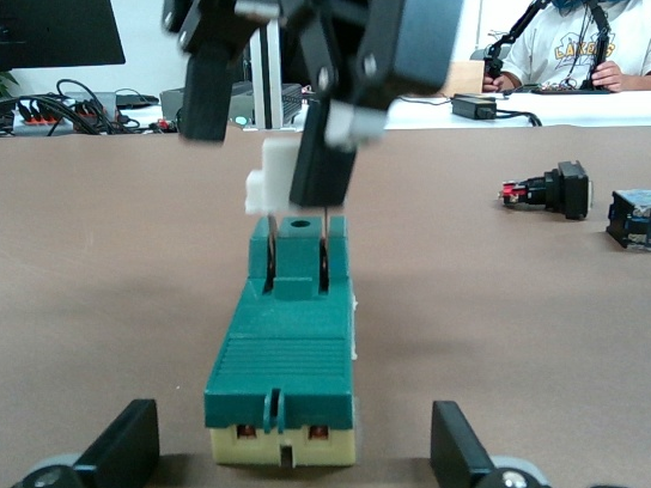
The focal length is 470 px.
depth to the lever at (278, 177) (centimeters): 18.8
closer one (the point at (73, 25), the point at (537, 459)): point at (537, 459)
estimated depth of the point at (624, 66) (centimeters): 137.8
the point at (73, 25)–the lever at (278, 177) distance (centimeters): 85.0
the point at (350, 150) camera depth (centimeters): 17.7
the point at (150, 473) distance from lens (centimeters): 14.2
